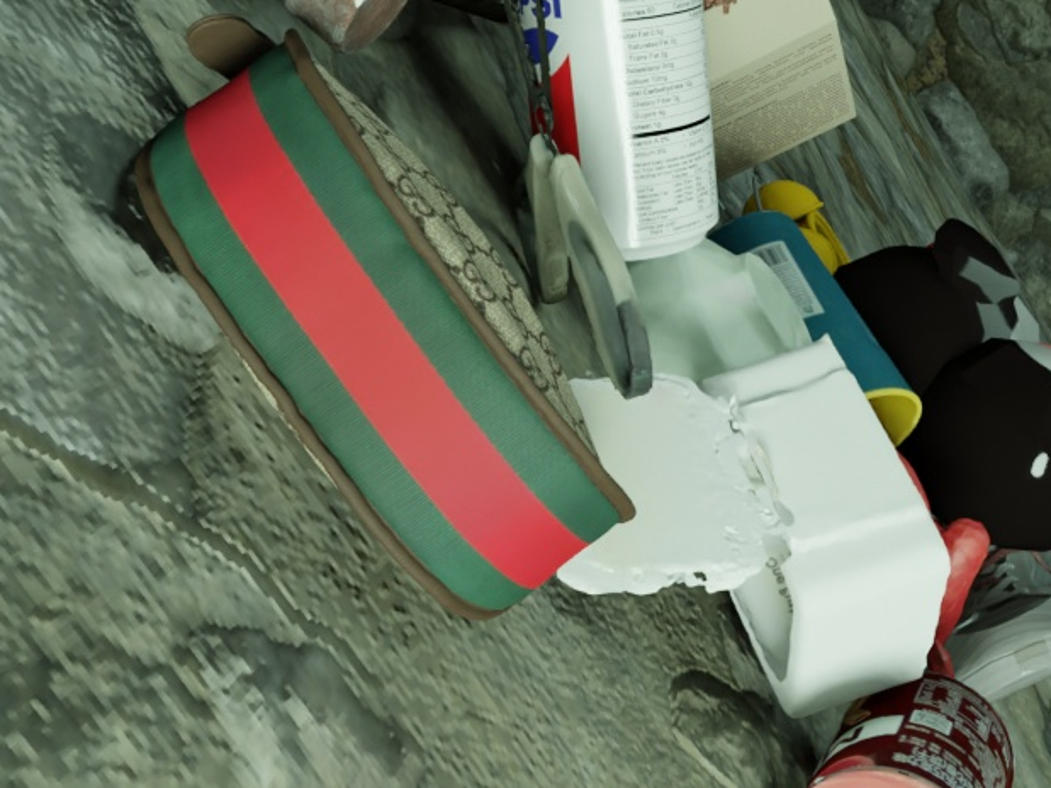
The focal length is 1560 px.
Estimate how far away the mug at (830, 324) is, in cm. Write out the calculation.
Endpoints: (740, 216), (919, 418)
Physical size ≈ 13.0 cm
Apparent size = √((919 − 740)² + (418 − 216)²) = 270 px
Depth = focal length × physical size ÷ apparent size = 1560 × 13.0 ÷ 270 = 75.1 cm
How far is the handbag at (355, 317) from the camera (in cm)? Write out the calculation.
Endpoints: (194, 24), (579, 554)
Physical size ≈ 17.5 cm
Apparent size = √((579 − 194)² + (554 − 24)²) = 655 px
Depth = focal length × physical size ÷ apparent size = 1560 × 17.5 ÷ 655 = 41.7 cm
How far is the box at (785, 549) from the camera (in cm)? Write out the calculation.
Endpoints: (558, 573), (948, 573)
Physical size ≈ 13.2 cm
Apparent size = 948 − 558 = 390 px
Depth = focal length × physical size ÷ apparent size = 1560 × 13.2 ÷ 390 = 52.8 cm
